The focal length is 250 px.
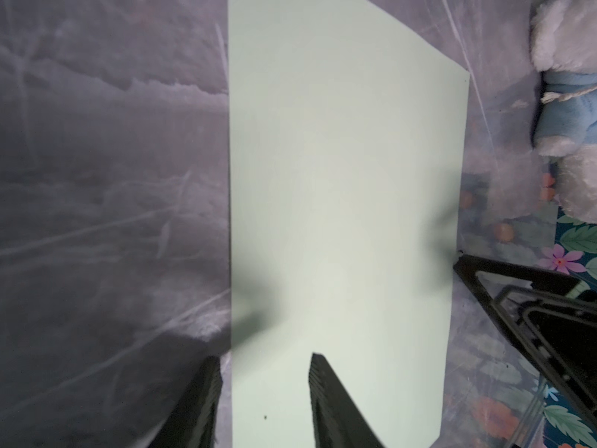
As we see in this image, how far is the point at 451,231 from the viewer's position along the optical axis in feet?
0.680

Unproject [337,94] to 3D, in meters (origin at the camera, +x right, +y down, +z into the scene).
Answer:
(0.016, -0.054, 0.115)

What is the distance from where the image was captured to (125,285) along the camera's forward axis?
69 mm

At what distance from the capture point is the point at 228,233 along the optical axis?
8.7cm

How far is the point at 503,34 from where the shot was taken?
0.790 feet

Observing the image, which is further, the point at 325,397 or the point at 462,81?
the point at 462,81

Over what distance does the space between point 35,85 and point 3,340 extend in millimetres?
59

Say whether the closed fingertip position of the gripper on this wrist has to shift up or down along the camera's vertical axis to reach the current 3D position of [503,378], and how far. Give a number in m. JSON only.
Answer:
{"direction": "down", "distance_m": 0.137}

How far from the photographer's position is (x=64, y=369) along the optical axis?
0.199 ft

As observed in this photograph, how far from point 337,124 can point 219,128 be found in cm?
5.7

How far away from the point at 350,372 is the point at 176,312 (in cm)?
10.4

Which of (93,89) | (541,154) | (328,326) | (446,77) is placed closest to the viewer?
(93,89)

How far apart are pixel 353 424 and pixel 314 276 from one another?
5.6 cm

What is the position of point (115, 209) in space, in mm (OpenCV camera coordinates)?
(-53, -4, 66)

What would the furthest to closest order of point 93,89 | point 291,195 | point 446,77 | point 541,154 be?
1. point 541,154
2. point 446,77
3. point 291,195
4. point 93,89

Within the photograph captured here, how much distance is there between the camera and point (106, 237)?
65 mm

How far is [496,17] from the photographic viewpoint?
22.6 cm

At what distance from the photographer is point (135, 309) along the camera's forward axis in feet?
0.231

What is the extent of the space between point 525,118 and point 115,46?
38.9 centimetres

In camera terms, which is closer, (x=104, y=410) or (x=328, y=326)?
(x=104, y=410)

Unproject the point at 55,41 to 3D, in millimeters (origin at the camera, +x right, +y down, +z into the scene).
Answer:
(-60, -43, 55)

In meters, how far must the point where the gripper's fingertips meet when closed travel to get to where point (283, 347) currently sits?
0.013

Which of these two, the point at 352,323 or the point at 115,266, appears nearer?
the point at 115,266

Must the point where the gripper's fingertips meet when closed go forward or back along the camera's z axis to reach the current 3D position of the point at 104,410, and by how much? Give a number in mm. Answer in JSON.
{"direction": "back", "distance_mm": 27}

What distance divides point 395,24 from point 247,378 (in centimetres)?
17.3

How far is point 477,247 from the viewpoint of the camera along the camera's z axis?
0.249 m

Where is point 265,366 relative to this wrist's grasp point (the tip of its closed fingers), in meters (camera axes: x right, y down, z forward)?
(-0.002, 0.004, 0.007)
